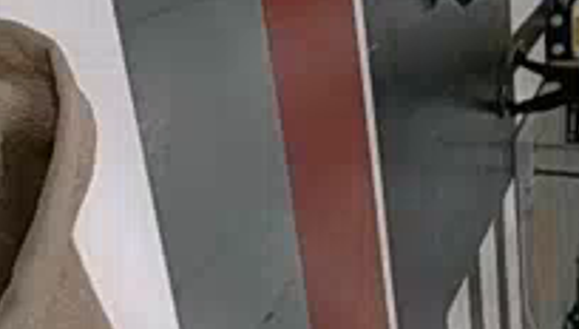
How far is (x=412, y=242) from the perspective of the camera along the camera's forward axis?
12.978 ft

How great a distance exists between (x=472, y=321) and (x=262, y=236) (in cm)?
336.9

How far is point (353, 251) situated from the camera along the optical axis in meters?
3.15

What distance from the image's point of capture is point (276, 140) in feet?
7.97

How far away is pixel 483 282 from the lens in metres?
5.53

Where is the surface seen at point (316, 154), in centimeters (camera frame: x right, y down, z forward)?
(10.6, -4.8, 275.2)

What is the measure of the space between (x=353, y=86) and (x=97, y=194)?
2623mm

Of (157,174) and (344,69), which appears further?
(344,69)

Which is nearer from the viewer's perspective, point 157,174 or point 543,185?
point 157,174

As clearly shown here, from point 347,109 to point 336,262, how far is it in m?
0.72

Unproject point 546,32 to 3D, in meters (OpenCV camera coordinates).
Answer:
(3.130, -1.662, 8.096)

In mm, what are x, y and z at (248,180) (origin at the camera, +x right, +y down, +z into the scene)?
(-156, 54, 2262)

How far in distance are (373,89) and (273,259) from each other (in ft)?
4.05

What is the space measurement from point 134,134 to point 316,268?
7.554 feet

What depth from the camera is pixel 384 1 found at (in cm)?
339.3

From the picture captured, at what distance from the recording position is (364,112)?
3209mm

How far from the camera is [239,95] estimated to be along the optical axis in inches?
85.73

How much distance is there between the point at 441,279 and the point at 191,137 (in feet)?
9.78

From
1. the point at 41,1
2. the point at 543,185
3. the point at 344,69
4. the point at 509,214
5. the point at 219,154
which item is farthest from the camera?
the point at 543,185

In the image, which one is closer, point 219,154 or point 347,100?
point 219,154

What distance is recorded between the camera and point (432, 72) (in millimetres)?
4208

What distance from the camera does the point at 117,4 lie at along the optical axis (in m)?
1.61

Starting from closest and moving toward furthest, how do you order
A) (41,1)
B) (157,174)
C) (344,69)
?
(41,1)
(157,174)
(344,69)
